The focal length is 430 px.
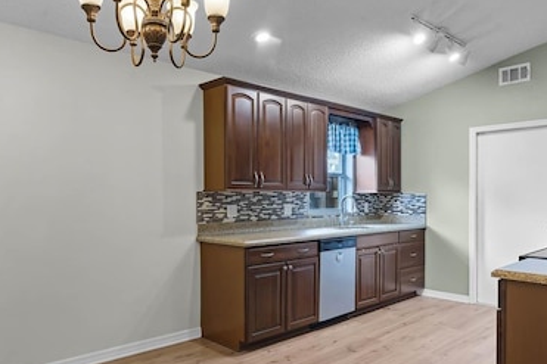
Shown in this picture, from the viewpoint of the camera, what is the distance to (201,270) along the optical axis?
3806mm

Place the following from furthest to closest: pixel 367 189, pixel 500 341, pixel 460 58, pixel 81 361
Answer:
pixel 367 189
pixel 460 58
pixel 81 361
pixel 500 341

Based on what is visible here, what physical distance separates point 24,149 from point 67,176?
33cm

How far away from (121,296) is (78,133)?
1.31m

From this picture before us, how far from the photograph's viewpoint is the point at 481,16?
3.99 metres

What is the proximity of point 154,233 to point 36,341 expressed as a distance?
1167mm

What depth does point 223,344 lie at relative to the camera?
3564 millimetres

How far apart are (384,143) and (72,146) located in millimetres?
3720

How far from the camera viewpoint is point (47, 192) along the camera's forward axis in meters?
2.88

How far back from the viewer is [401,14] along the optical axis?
3686mm

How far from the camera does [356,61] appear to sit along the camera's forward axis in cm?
442

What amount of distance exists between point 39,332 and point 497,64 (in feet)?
17.3

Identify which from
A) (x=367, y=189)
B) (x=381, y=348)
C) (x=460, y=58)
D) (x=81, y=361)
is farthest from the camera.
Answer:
(x=367, y=189)

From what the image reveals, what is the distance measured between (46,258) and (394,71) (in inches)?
154

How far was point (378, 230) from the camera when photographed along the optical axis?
4773mm

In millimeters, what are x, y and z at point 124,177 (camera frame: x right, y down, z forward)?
(-1191, -32, 3302)

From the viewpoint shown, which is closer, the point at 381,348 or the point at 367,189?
the point at 381,348

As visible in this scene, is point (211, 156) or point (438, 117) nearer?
point (211, 156)

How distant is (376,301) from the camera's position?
15.6 ft

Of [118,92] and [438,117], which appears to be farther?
[438,117]

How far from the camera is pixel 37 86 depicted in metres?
2.87

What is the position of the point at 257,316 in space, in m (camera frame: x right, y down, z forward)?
(-0.14, 1.10, 3.46)

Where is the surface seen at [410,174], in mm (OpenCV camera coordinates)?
(1745, -81, 5774)
